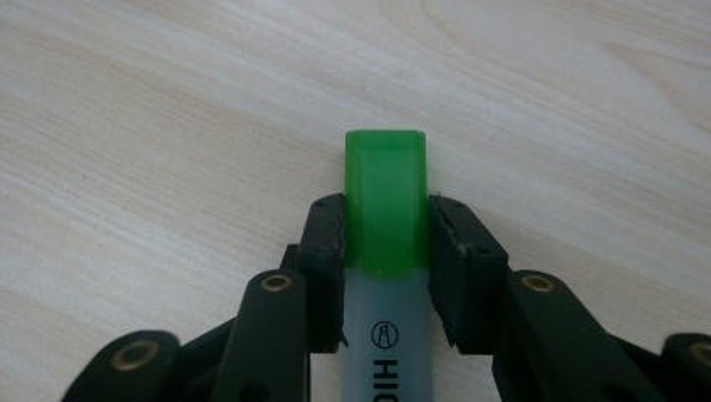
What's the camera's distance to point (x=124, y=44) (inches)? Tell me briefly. Point (x=124, y=44) lies at roughly 5.1 inches from the camera.
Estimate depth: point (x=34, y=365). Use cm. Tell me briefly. Point (x=34, y=365) is at a depth of 11.3 centimeters.
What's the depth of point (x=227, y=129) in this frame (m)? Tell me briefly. In camera coordinates, point (x=227, y=129) has a depth of 0.123 meters.
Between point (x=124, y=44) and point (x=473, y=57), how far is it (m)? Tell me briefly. The estimated distance from point (x=124, y=44) to point (x=473, y=57) is 0.123 meters.
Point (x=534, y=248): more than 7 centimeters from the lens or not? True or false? true
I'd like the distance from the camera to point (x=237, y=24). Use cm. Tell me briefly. Measured from the camera, point (x=237, y=24) is 12.9 centimeters away.
